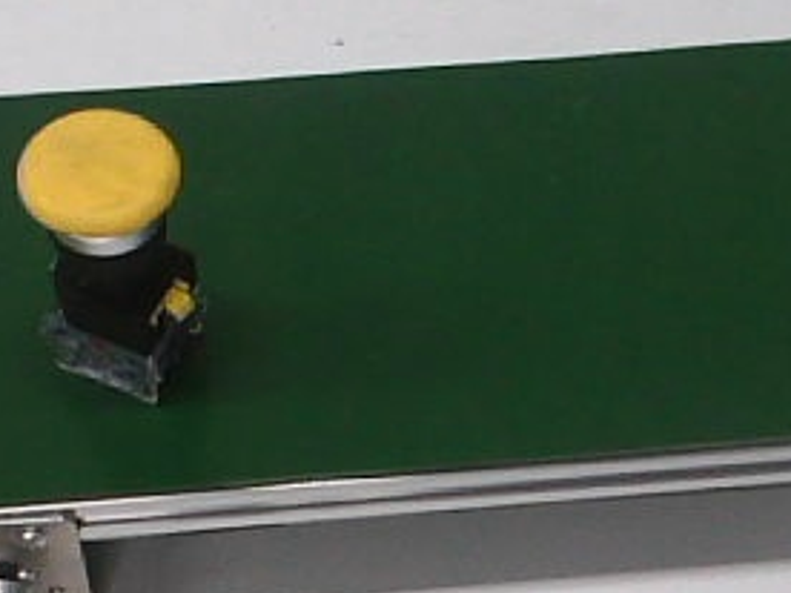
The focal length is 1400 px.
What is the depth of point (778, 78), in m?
0.441
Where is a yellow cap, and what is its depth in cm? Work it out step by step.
Pixel: (104, 173)
Edge pixels: (18, 173), (179, 173)
Size in the image = 179 - 18 = 161 px
Physical size ≈ 3.8 cm
Depth = focal length * physical size / size in the image = 1400 * 3.8 / 161 = 33.0 cm
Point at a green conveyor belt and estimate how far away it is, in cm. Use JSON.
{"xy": [474, 267], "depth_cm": 40.7}
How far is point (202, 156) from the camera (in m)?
0.429
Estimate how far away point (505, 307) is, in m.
0.400
